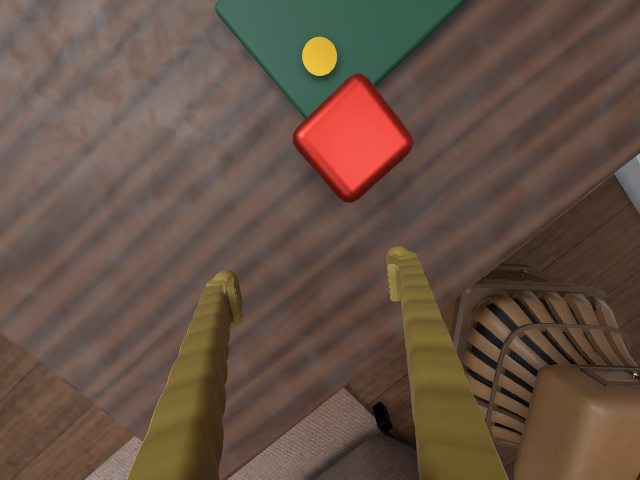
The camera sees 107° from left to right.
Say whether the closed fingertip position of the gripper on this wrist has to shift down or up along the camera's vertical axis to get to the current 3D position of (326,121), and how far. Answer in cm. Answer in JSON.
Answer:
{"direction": "up", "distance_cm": 13.0}

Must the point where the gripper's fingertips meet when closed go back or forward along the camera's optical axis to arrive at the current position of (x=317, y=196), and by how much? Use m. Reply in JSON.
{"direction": "forward", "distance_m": 0.056}

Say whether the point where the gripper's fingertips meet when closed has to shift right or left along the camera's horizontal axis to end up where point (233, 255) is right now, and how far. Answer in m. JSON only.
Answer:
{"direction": "left", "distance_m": 0.103}

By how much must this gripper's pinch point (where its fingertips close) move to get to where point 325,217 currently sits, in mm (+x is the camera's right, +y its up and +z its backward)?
(13, 65, -61)

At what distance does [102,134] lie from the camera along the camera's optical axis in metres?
0.268

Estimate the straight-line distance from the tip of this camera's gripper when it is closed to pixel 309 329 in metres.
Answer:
0.123

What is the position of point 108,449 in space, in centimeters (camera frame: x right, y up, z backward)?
(-114.5, -113.4, -127.4)

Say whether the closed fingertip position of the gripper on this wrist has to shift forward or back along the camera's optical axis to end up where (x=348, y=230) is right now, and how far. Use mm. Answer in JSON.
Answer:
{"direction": "forward", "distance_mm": 65}

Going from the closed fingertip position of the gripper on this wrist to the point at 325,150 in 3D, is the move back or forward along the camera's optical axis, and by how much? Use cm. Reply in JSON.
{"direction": "back", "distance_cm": 4.2}

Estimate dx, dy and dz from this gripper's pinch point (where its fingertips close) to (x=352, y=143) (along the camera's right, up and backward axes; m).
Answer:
(0.032, 0.114, 0.042)

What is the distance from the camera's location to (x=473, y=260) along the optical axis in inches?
12.09

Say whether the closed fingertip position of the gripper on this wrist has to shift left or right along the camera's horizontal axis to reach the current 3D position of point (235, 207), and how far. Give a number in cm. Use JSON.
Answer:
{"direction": "left", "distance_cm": 9.7}

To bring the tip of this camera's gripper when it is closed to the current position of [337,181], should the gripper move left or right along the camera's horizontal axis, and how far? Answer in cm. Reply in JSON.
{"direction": "right", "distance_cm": 2.1}

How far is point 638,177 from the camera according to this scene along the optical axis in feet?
3.292

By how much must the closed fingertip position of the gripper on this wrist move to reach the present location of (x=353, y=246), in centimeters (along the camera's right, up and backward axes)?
(4.9, 2.9, -6.9)

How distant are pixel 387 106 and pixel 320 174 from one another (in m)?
0.075

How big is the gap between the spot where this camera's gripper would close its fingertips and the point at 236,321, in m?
0.079

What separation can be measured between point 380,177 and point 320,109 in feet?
0.238

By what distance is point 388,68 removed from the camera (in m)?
0.253

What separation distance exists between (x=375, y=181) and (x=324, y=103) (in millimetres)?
74
